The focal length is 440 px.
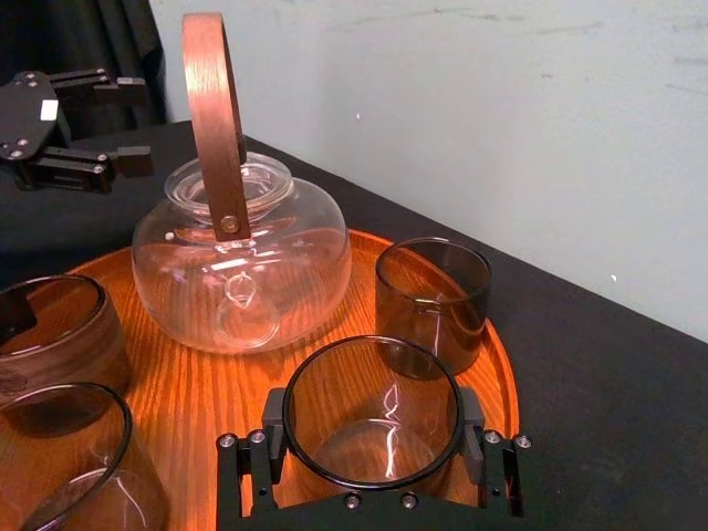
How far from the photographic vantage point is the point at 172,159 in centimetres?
59.8

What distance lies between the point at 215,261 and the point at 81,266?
0.209m

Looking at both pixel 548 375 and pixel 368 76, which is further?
pixel 368 76

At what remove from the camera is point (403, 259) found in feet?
0.897

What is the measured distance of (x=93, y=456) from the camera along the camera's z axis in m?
0.210

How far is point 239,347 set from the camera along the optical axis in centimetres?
25.6

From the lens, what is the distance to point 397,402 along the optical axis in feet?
0.645

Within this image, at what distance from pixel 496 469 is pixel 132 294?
0.973 ft

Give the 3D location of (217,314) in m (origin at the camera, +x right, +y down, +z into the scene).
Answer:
(-0.079, 0.024, 0.247)

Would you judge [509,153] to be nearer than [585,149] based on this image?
No

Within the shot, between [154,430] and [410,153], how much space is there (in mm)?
334

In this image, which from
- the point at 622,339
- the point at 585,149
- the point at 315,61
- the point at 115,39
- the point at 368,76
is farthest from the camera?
the point at 115,39

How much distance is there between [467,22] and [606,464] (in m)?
0.322

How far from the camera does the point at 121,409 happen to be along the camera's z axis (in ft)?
0.562

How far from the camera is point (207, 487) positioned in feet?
0.673

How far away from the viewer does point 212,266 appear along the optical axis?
242mm

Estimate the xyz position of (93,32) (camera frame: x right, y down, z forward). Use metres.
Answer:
(-0.486, -0.443, 0.796)

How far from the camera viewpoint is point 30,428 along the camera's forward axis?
18.5 centimetres

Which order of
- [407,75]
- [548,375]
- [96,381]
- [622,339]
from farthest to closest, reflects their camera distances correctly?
[407,75], [622,339], [548,375], [96,381]

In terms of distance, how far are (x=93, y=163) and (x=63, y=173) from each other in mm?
18

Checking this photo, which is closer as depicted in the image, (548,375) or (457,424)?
(457,424)

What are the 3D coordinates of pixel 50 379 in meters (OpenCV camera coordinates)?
(-0.149, 0.052, 0.210)

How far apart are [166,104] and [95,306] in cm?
85.0
